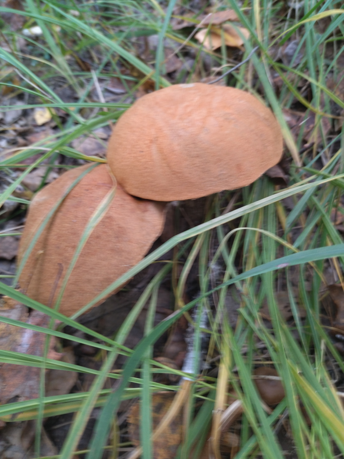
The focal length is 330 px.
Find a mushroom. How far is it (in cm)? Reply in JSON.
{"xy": [192, 142], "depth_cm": 19.5}
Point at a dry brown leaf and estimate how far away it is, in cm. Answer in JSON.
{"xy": [217, 38], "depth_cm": 32.2}
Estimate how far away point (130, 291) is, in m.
0.261
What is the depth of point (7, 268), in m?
0.265
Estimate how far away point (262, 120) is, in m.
0.209
